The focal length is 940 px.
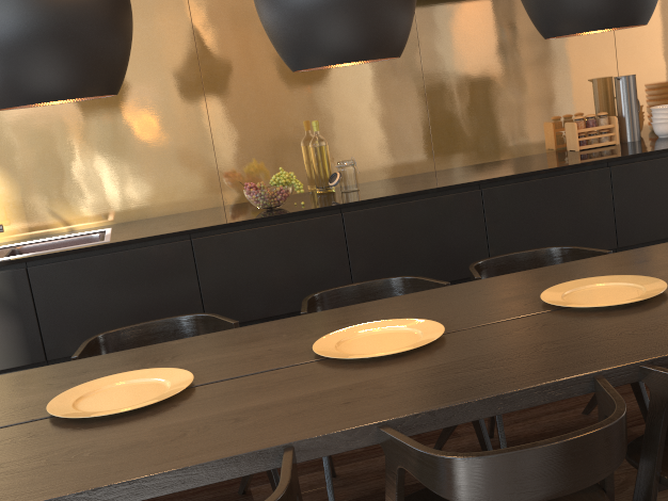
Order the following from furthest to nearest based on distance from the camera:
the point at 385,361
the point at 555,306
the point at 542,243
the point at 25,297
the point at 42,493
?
the point at 542,243
the point at 25,297
the point at 555,306
the point at 385,361
the point at 42,493

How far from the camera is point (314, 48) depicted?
224 centimetres

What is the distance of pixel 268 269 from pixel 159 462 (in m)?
2.06

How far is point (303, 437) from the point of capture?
191 centimetres

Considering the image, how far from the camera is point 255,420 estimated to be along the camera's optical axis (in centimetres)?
206

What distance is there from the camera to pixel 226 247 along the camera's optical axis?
3892mm

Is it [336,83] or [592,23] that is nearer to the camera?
[592,23]

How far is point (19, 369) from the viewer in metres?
3.81

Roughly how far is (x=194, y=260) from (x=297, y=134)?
100 centimetres

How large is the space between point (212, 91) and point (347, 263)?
3.69 feet

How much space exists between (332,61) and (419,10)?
2532 millimetres

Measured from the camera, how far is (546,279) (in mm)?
2942

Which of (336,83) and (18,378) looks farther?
(336,83)

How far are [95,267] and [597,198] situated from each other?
219cm

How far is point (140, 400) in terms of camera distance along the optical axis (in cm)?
234

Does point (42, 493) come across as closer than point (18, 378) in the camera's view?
Yes

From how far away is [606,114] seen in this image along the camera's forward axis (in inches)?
187

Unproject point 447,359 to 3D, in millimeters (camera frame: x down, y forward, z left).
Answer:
(266, 2273, -276)

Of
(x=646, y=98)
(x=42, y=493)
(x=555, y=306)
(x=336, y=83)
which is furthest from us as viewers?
(x=646, y=98)

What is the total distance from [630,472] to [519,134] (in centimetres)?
225

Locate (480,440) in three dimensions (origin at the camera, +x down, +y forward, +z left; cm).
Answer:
(65, 316, -50)

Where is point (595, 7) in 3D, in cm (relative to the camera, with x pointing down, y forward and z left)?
(-61, 235, -66)

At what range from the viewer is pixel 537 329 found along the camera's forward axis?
2404 mm
